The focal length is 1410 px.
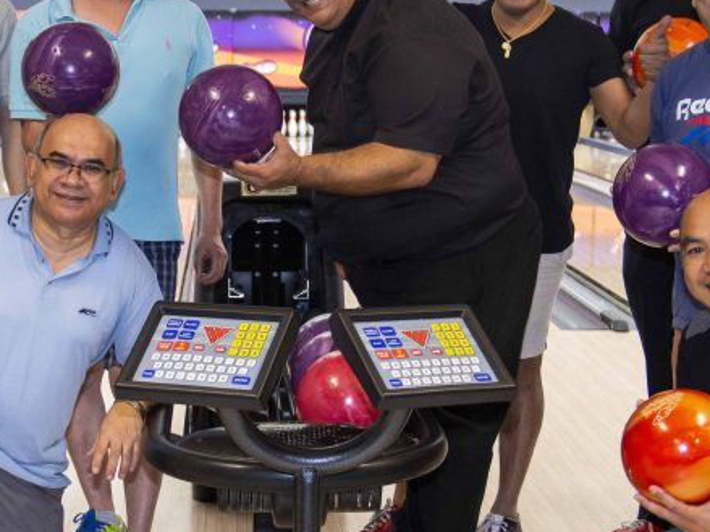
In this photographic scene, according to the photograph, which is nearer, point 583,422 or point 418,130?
point 418,130

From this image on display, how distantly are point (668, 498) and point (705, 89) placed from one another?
855 mm

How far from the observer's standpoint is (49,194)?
2226 millimetres

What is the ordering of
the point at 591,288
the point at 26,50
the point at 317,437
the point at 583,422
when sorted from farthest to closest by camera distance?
the point at 591,288, the point at 583,422, the point at 26,50, the point at 317,437

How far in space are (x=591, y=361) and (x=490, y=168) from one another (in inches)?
108

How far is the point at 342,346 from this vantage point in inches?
70.4

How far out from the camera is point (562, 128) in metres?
2.82

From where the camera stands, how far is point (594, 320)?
238 inches

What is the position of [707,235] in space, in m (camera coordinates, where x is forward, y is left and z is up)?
(2.07, -0.50, 0.04)

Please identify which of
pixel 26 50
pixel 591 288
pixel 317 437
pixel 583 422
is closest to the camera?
pixel 317 437

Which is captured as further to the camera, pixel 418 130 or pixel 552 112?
pixel 552 112

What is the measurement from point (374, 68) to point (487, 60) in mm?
210

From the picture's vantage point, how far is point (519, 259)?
2510mm

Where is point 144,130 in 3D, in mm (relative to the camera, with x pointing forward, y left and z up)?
(2736, 409, 264)

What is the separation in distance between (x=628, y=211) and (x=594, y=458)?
155 centimetres

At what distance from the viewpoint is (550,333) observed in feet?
18.0

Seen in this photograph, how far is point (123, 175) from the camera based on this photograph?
242 cm

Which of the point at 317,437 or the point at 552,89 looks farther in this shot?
the point at 552,89

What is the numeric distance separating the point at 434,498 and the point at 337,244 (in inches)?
19.0

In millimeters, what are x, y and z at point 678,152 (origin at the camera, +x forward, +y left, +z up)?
(2387, -533, 186)

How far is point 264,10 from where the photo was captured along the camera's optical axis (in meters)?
14.5

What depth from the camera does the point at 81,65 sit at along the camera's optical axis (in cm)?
247

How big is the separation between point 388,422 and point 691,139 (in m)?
1.03
